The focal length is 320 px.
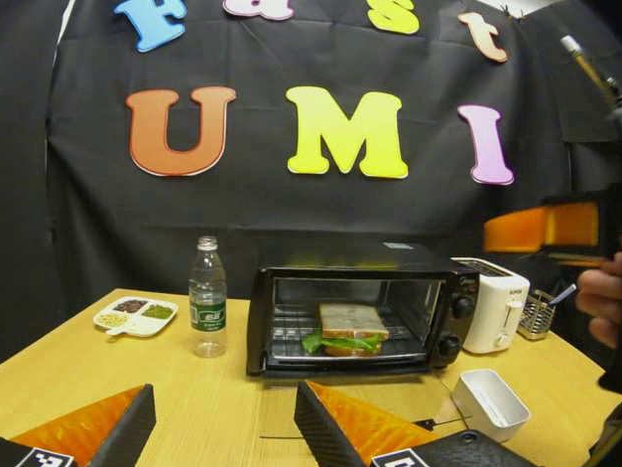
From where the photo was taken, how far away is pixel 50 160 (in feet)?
2.065

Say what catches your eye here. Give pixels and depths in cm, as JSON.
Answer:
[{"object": "lettuce sandwich", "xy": [348, 329], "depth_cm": 42.6}]

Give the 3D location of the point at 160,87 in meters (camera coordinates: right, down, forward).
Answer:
(-0.386, -0.471, 0.722)

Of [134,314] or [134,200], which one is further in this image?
[134,200]

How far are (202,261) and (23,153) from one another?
2.041 feet

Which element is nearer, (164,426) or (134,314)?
(164,426)

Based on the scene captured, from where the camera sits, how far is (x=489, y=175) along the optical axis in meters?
0.858

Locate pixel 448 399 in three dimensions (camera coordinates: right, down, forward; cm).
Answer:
(22.0, 26.1, 37.4)

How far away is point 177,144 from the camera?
2.464ft

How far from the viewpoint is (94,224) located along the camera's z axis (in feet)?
2.384

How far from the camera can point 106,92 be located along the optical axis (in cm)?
67.5

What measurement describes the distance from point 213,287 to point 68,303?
62.8cm

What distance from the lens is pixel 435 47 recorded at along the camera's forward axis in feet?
2.704

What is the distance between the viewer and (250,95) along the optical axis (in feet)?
2.541

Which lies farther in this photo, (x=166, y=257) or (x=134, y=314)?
(x=166, y=257)

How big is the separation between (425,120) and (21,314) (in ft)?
4.237

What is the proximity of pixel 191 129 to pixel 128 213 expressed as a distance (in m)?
0.307

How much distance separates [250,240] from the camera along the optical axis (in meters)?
0.797
